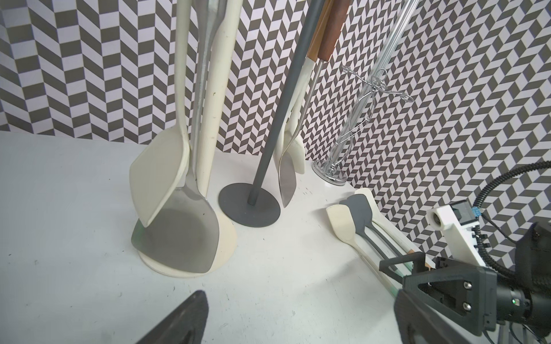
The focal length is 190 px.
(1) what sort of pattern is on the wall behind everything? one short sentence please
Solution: the wall has a zigzag, geometric block pattern in light and dark tones.
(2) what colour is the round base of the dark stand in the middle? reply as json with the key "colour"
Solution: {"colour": "dark grey"}
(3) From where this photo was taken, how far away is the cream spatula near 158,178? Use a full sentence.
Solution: The picture puts the cream spatula near 158,178 at a depth of 8.0 inches.
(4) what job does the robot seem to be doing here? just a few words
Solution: sorting or hanging kitchen utensils
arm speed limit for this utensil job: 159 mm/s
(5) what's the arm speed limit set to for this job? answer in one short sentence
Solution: the arm speed limit is 159 mm/s.
